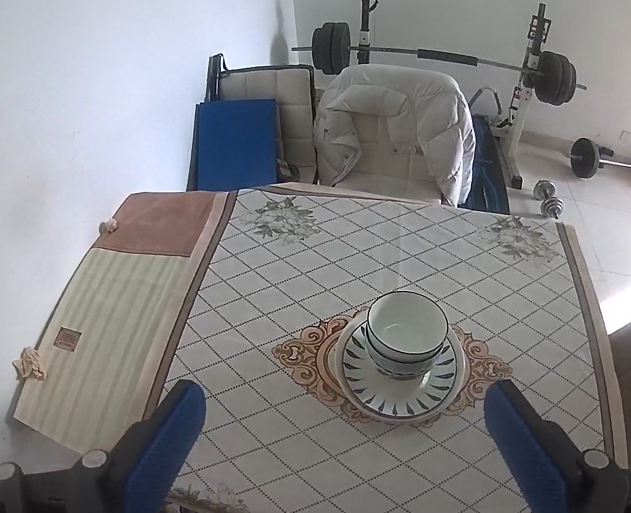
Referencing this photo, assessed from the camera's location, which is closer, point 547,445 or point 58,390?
point 547,445

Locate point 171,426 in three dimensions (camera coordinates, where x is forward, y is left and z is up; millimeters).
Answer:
(94, 44, -50)

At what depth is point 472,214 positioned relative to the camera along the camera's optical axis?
0.779 metres

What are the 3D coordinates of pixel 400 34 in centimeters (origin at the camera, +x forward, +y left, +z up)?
(191.6, -50.3, 140.0)

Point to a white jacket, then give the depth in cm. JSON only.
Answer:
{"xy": [397, 137], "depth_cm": 123.7}

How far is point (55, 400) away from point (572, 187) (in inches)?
105.87

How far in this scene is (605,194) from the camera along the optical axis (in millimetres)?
1859

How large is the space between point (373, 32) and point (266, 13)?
0.724 metres

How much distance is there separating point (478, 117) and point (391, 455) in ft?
7.265

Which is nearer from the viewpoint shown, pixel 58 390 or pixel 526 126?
pixel 58 390

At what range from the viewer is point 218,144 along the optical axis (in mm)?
1251

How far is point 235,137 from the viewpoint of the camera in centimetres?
125.4

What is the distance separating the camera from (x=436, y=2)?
1.694 metres

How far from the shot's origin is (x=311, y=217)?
31.85 inches

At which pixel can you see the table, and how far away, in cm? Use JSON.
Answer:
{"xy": [281, 434], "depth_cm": 50.6}

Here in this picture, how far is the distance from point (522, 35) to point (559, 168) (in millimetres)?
943

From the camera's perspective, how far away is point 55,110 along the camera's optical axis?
0.608 metres

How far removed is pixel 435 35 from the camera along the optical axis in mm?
1862

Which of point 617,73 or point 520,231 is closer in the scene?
point 520,231
